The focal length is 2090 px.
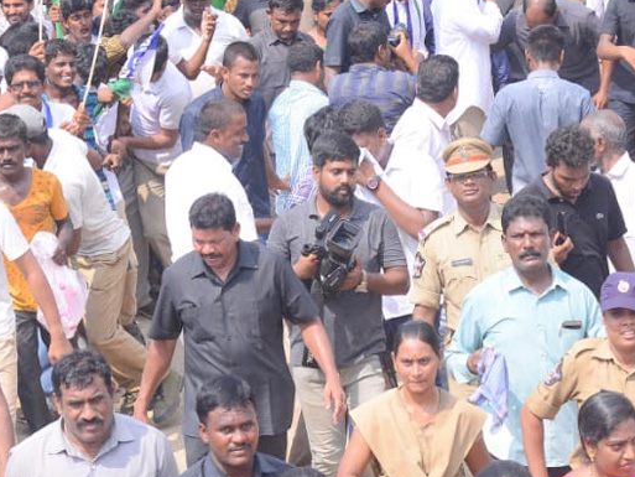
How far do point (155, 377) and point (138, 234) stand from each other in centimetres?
435

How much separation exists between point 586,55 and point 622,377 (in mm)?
6511

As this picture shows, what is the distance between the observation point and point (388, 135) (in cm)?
1133

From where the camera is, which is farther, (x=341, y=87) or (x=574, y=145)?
(x=341, y=87)

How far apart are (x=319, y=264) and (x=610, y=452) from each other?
8.51 feet

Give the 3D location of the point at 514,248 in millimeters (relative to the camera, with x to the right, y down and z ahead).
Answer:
(771, 38, 8180)

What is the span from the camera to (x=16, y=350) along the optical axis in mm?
10027

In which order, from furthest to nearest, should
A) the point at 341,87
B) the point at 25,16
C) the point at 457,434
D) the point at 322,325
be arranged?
1. the point at 25,16
2. the point at 341,87
3. the point at 322,325
4. the point at 457,434

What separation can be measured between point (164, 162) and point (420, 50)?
211 cm

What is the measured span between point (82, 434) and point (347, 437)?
7.33 ft

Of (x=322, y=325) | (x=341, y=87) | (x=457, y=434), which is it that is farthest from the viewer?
(x=341, y=87)

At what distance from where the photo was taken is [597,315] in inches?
324

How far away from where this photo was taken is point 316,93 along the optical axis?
11.4 m

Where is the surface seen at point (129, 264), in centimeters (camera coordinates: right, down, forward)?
(-101, 14, 1132)

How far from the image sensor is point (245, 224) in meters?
10.2

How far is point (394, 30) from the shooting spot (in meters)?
13.4

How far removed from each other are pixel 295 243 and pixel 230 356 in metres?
0.91

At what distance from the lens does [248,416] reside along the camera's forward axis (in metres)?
7.02

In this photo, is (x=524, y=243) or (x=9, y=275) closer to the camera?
(x=524, y=243)

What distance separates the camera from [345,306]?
9.25 meters

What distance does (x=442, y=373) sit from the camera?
378 inches

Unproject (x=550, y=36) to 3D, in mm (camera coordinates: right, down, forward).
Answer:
(1248, -1081, 11245)
